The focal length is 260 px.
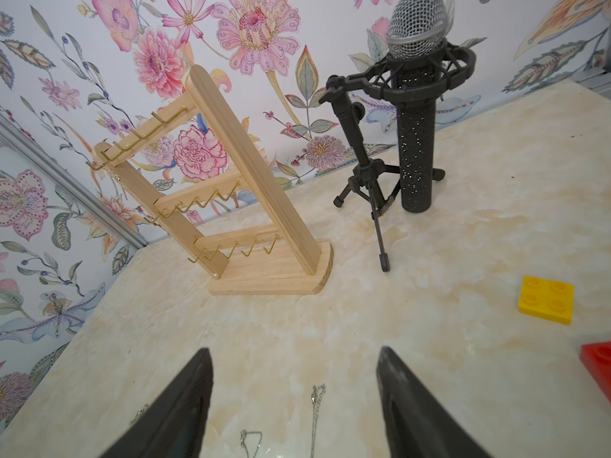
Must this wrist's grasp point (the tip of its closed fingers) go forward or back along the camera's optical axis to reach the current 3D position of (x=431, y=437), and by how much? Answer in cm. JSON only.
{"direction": "back", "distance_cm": 3.4}

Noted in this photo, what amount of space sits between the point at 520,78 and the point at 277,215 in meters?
0.472

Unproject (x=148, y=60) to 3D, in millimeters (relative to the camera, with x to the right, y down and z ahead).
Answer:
(-316, -316, 488)

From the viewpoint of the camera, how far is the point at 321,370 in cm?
29.3

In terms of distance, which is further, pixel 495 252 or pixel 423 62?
pixel 495 252

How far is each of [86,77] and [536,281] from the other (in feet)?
2.709

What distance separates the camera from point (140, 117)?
0.573m

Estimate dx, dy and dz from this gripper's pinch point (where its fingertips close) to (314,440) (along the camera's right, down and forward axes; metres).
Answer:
(0.011, 0.141, 0.156)

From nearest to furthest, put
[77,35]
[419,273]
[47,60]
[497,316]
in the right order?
[497,316], [419,273], [77,35], [47,60]

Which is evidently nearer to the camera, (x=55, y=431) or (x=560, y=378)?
(x=560, y=378)

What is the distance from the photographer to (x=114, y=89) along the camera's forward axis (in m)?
0.537

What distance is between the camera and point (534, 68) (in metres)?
0.429

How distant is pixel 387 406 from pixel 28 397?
853mm

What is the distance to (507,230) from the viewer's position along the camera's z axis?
0.298m

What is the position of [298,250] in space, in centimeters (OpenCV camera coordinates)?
(-1.1, 2.5, 34.1)

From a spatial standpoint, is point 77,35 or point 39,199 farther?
point 39,199

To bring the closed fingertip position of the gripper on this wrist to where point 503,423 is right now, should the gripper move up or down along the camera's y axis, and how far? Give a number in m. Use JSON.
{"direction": "down", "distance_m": 0.088}

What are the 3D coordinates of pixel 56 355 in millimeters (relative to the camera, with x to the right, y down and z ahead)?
(-657, 312, 654)

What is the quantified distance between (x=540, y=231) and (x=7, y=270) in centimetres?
104.2

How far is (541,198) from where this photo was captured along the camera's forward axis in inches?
11.98

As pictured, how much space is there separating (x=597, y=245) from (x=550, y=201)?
0.065m

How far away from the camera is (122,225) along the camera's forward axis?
0.831 m

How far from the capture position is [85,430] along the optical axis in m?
0.406

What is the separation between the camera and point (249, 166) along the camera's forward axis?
27.5 cm

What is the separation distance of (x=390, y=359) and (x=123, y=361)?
575 millimetres

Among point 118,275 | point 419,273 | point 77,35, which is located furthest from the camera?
point 118,275

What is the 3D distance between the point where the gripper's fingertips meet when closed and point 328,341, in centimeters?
23.1
